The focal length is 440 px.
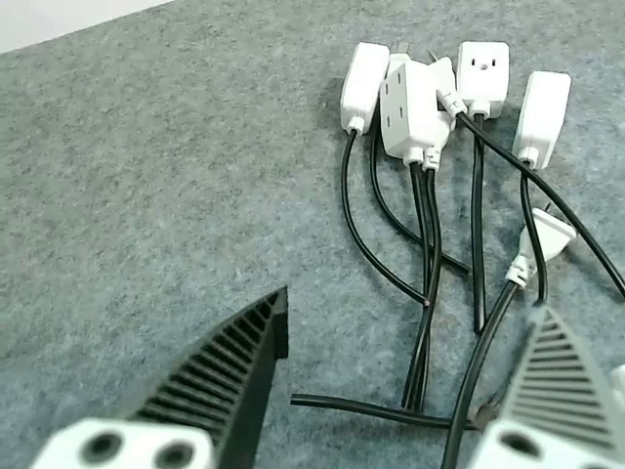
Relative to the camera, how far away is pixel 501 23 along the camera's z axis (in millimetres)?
309

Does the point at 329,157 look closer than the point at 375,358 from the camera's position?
No

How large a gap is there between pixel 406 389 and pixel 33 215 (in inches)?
9.77

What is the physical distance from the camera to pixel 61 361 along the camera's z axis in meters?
0.227

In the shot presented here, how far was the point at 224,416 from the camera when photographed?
0.279ft

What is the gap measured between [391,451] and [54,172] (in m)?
0.270

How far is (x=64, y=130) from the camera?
319 millimetres

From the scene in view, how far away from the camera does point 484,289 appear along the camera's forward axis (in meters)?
0.209

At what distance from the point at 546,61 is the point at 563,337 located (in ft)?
0.823

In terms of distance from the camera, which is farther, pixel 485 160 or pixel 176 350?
pixel 485 160

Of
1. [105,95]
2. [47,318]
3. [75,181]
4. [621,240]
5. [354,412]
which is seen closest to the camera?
[354,412]

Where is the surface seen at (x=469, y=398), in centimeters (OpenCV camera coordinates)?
(6.6, 6.9, 18.7)

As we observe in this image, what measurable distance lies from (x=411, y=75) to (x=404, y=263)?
10.2cm

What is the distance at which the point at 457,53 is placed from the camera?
0.300 meters

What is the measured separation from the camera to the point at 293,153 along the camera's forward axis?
27.5 cm

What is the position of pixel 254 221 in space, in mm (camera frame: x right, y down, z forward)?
(-33, -7, 253)

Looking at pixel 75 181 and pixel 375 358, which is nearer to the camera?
pixel 375 358

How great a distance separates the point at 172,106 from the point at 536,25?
25.9 cm

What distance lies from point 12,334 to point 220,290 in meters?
0.116

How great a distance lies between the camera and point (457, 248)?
225mm

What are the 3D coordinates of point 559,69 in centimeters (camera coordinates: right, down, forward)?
(15.5, -10.3, 27.8)

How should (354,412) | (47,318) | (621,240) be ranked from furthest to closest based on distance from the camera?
1. (47,318)
2. (621,240)
3. (354,412)

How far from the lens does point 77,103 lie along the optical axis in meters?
0.333
